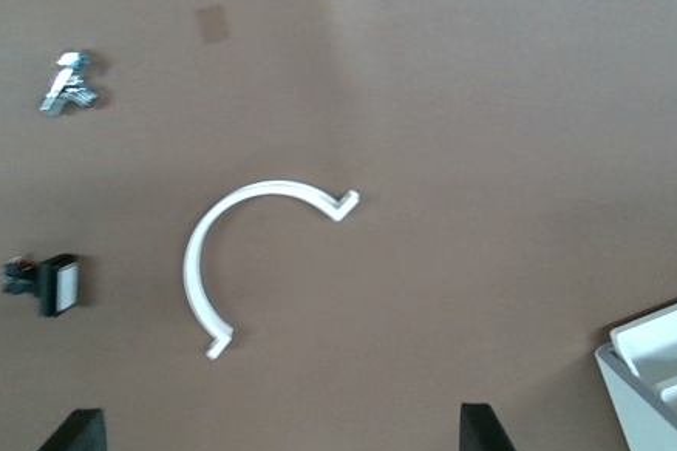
Input: how far forward must the claw go to be level with the white curved bracket
Use millimetres. Roughly is fine.
Output: 367 mm
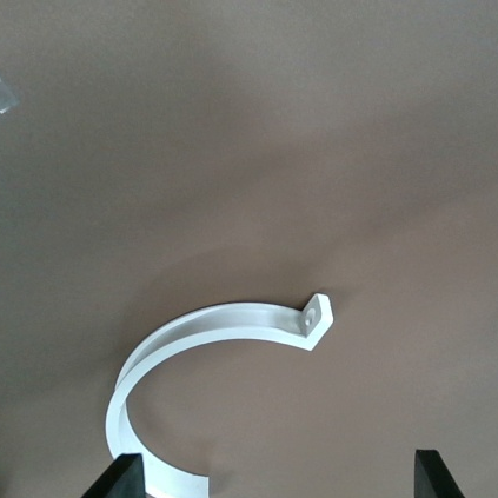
Input: how far forward must the claw go to be level with the white curved bracket
Use millimetres. Roughly is fine.
Output: 92 mm
